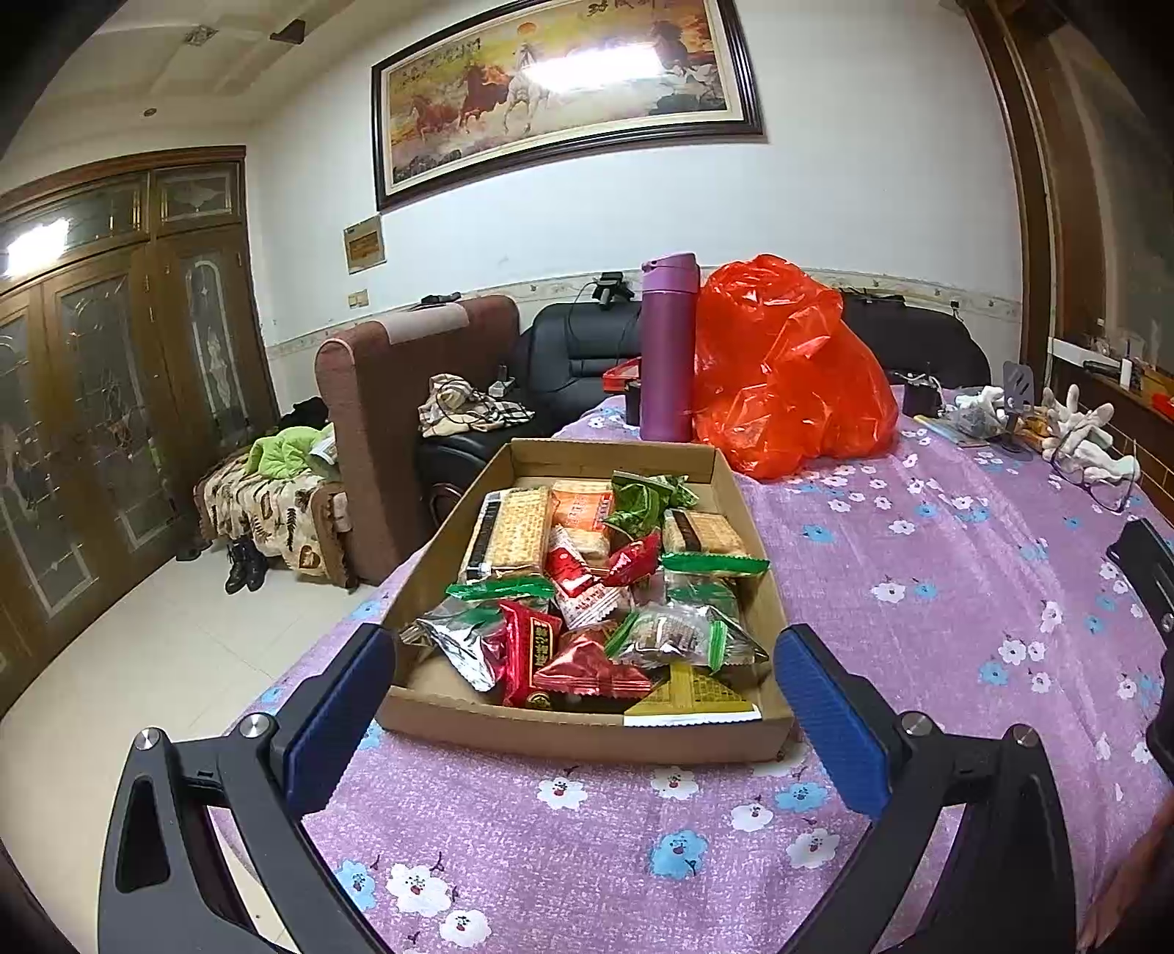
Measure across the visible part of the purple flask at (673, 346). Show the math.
Real span ≈ 6.0 cm
Edge pixels: (641, 345), (694, 348)
Apparent span = √((694 − 641)² + (348 − 345)²) = 53 px
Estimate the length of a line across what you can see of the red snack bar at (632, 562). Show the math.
Real span ≈ 3.8 cm
Edge pixels: (601, 581), (660, 547)
Apparent span = √((660 − 601)² + (581 − 547)²) = 68 px
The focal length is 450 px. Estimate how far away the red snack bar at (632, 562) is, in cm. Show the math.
Depth = focal length × real span ÷ apparent span = 450 × 3.8 ÷ 68 = 25.1 cm
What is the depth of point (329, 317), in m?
2.309
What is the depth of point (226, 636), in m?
1.304
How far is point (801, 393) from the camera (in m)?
0.406
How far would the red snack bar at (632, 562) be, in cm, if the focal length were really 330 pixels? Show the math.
Depth = focal length × real span ÷ apparent span = 330 × 3.8 ÷ 68 = 18.4 cm
